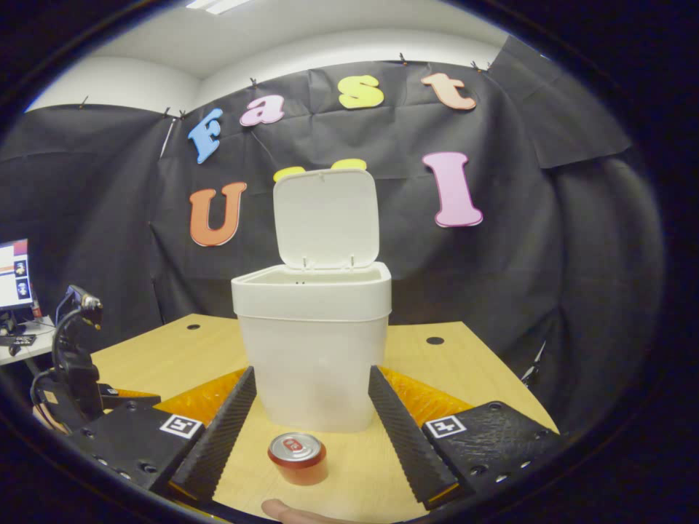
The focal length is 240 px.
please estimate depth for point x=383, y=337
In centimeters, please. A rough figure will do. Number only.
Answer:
25
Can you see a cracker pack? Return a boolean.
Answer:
False
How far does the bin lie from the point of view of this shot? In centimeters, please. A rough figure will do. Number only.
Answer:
25
